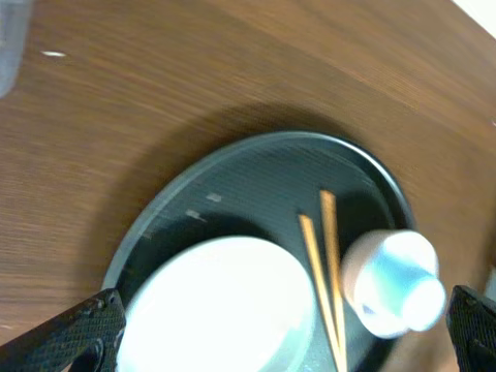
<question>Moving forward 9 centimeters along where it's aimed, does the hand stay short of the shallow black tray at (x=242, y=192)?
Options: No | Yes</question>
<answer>Yes</answer>
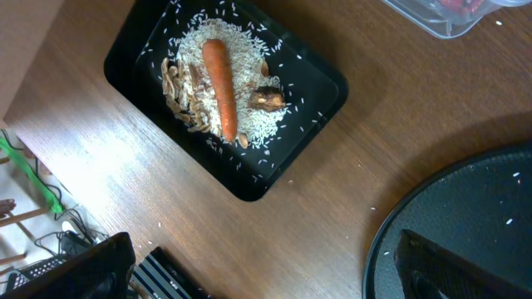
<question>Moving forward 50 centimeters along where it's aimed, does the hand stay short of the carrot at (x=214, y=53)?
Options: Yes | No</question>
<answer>No</answer>
